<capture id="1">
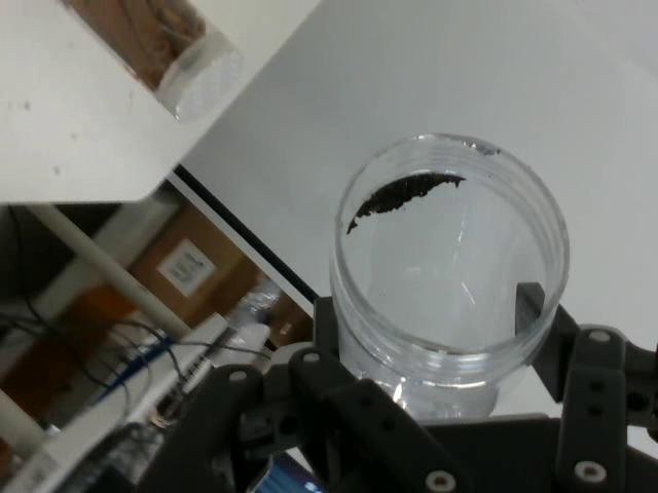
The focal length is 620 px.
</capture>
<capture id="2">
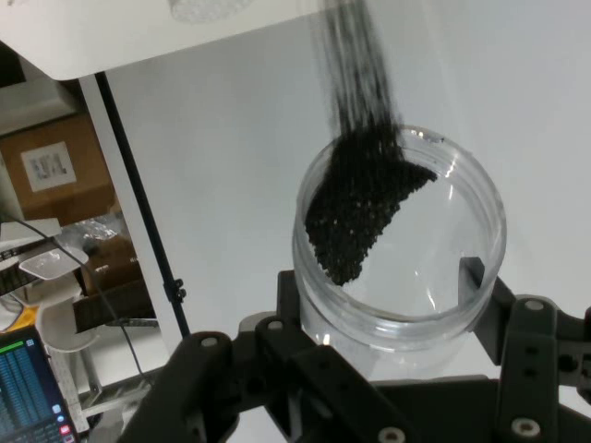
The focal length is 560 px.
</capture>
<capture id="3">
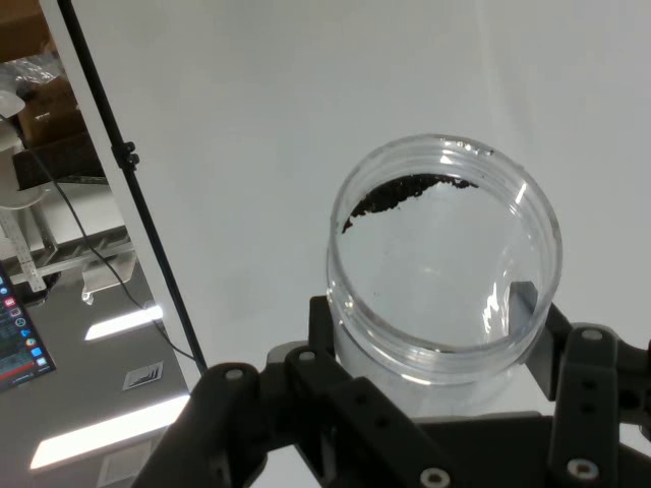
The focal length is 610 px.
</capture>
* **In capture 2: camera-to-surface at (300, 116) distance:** 46.0 in.
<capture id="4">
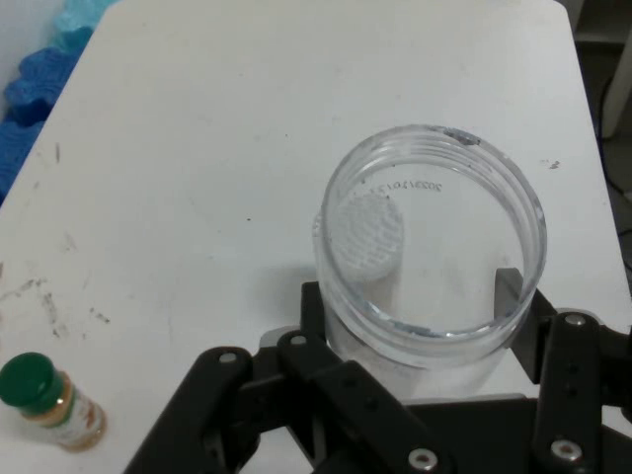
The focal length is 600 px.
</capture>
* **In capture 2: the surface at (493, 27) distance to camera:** 43.8 in.
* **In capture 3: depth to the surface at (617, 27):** 40.8 in.
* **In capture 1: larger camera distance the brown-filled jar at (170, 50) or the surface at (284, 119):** The surface at (284, 119).
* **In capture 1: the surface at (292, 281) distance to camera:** 40.0 in.
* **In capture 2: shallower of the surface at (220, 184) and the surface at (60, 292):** The surface at (220, 184).
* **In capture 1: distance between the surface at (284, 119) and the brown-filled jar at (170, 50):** 31.7 in.
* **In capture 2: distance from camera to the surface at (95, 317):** 73.5 in.
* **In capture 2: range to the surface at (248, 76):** 45.8 in.
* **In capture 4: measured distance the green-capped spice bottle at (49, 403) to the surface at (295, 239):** 9.8 in.
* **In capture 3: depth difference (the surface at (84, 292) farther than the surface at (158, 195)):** 106.5 in.
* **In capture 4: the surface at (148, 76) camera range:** 28.2 in.
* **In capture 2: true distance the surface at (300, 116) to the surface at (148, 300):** 38.5 in.
